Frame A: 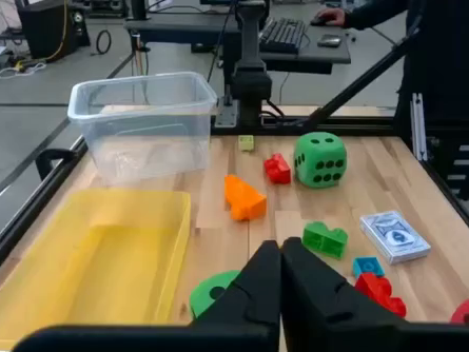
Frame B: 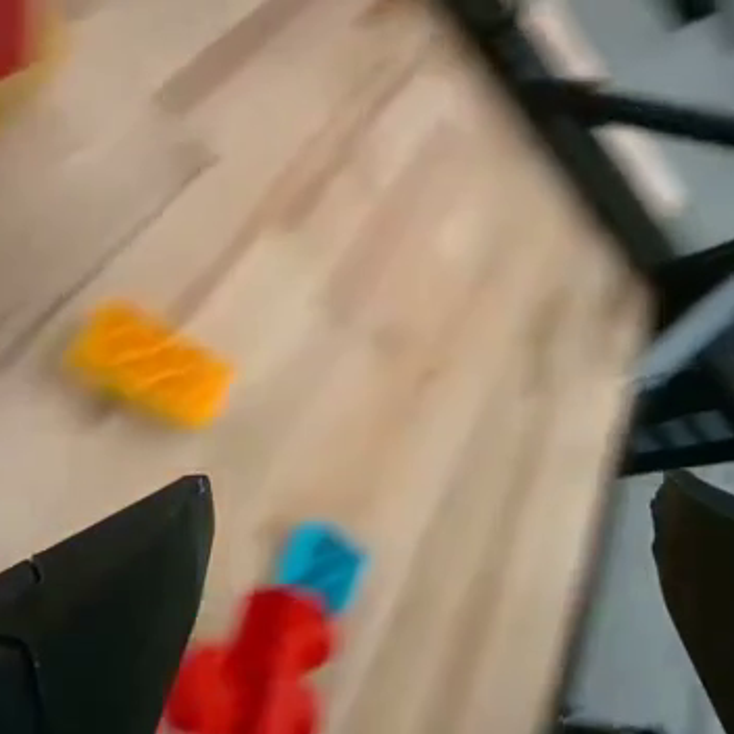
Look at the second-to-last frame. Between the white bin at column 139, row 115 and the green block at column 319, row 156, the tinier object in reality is the green block.
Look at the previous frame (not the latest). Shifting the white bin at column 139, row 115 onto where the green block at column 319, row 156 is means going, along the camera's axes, 12.1 in right, 2.6 in down and 0.8 in forward.
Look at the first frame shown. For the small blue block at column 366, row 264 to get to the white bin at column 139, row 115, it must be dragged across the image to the left.
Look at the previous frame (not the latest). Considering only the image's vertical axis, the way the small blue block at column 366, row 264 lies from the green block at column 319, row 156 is down.
